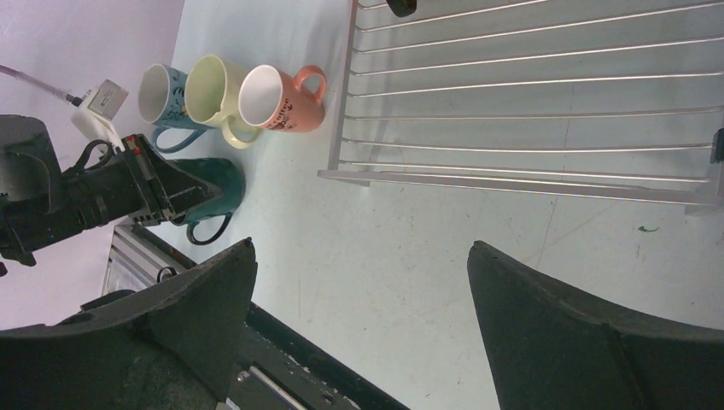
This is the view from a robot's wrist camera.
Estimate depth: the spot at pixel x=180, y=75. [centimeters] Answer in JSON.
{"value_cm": 49.4}
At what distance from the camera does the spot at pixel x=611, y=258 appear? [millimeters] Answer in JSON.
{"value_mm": 301}
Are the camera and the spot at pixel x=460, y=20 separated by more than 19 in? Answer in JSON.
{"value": false}
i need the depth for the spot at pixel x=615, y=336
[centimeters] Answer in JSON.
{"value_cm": 6.2}
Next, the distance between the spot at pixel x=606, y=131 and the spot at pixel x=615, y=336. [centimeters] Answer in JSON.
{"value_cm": 30.4}
